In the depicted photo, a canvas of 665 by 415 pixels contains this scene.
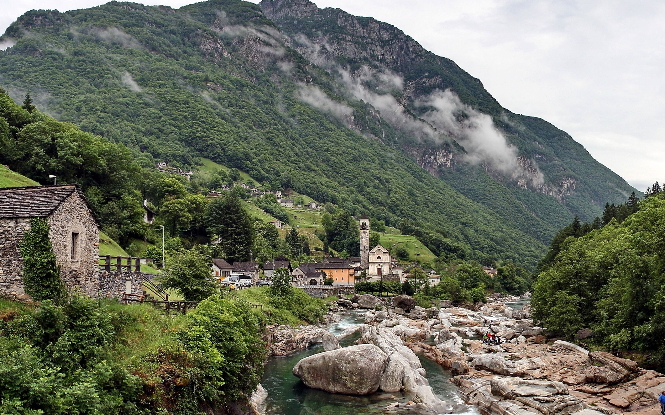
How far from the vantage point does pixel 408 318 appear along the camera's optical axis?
78.3m

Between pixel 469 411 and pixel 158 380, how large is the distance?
74.2 feet

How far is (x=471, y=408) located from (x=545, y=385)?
5789mm

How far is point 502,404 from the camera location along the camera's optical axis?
29798 millimetres

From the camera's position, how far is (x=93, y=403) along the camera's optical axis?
12911mm

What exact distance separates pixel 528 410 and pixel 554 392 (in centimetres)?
333

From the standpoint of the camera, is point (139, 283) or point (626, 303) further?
point (626, 303)

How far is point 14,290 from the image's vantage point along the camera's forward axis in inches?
717

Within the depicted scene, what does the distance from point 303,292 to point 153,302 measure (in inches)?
2001

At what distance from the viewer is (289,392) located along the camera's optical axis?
33.5 meters

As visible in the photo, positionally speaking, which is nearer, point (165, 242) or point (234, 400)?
point (234, 400)

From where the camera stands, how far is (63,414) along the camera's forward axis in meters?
12.2

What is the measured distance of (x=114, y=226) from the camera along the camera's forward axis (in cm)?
6404

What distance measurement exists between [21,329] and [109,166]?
63.7 meters

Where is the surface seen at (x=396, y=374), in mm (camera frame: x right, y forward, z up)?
(5051, 35362, -13261)

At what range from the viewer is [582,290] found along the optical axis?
51.2 metres

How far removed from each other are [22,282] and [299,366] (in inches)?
895

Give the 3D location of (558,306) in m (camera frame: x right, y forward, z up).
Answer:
(24.95, 50.26, -10.96)

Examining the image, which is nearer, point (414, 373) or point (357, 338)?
point (414, 373)

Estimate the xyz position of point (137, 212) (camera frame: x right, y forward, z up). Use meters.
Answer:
(-30.25, 70.23, -0.79)

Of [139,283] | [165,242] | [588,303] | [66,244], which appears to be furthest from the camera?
[165,242]

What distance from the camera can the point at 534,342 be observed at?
52.9 meters

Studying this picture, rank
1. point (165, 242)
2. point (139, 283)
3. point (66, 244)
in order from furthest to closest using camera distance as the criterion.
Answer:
point (165, 242)
point (139, 283)
point (66, 244)
